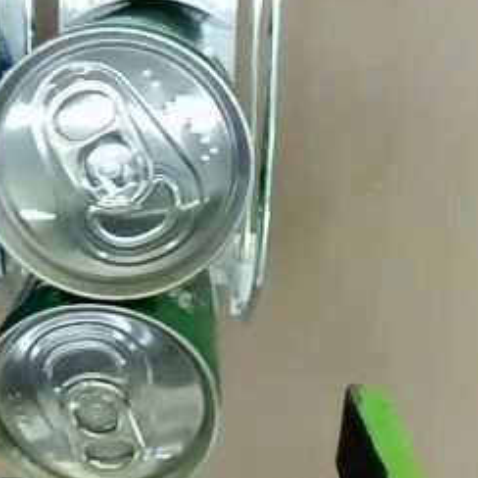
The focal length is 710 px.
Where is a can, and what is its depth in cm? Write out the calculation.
Location: (112, 140)
Endpoints: (66, 33), (160, 291)
Span in the image = √((160 − 66)² + (291 − 33)²) = 275 px
Real span ≈ 5.1 cm
Distance from the camera = focal length × real span / span in the image = 710 × 5.1 / 275 = 13.2 cm
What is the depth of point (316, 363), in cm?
29.8
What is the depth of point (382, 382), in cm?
30.0
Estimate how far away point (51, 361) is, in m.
0.140
